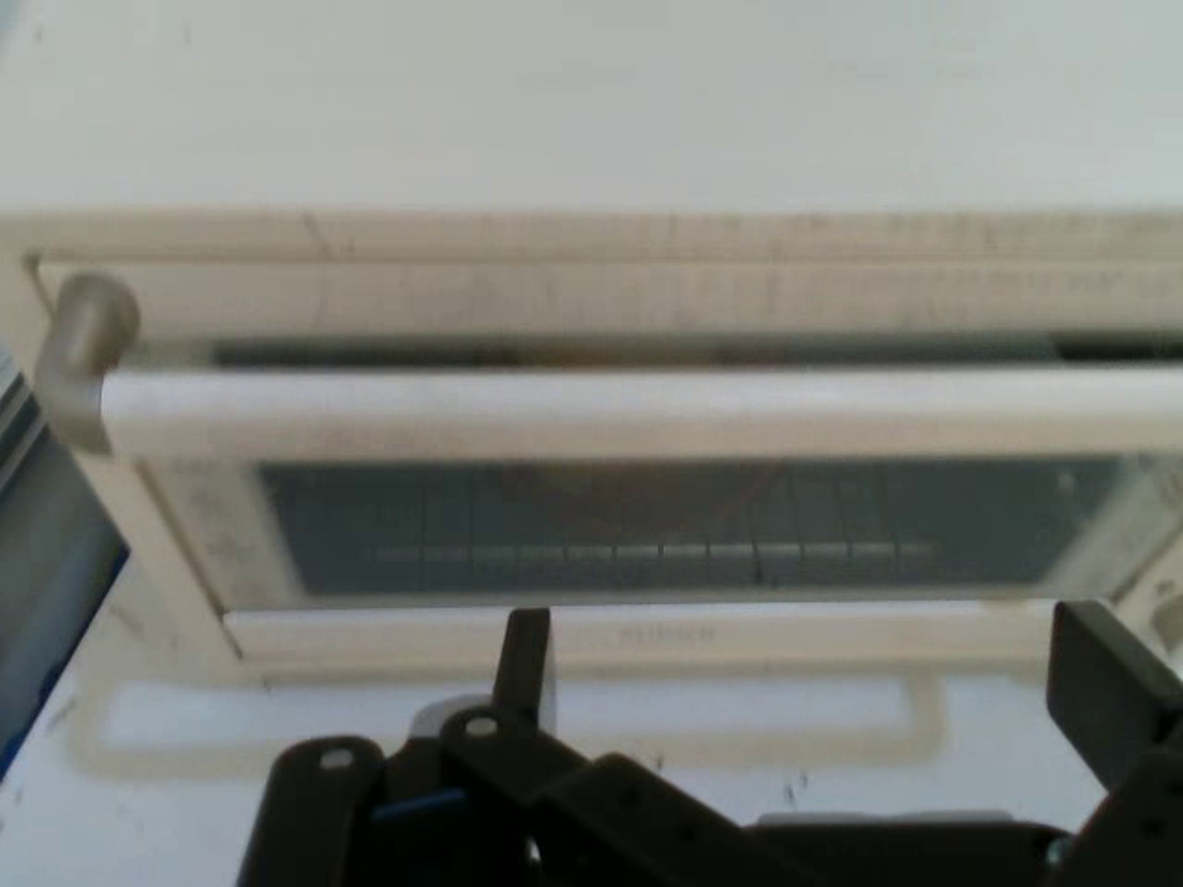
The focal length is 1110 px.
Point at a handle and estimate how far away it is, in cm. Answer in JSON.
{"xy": [629, 411], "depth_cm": 29.2}
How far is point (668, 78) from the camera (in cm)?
33.5
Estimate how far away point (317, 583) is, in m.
0.47
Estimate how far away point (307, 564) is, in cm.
45.9
